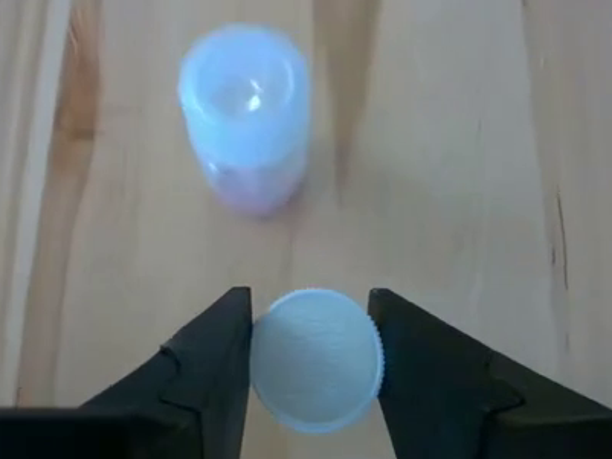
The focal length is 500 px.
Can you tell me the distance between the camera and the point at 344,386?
89 millimetres

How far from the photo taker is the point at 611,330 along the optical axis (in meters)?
0.175

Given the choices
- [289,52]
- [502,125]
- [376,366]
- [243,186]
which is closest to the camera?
[376,366]

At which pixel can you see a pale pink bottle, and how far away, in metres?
(244,116), 0.119 metres

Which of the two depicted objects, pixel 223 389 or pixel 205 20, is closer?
pixel 223 389

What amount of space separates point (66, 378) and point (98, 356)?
0.041 feet

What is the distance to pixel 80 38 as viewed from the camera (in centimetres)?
18.5

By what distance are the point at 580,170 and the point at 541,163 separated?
15 millimetres

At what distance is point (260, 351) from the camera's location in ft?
0.294

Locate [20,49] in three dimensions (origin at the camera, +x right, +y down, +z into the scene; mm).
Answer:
(-110, -70, 183)

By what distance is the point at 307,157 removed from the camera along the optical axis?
0.595ft

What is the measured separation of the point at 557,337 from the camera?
17.3 cm

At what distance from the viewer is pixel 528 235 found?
0.593 feet

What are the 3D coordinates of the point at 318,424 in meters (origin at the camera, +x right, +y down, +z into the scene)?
(0.002, 0.035, 0.088)

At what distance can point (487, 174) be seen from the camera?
0.185 metres

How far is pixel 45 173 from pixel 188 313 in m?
0.074

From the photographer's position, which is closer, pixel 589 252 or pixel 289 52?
pixel 289 52

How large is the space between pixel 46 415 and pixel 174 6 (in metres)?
0.191
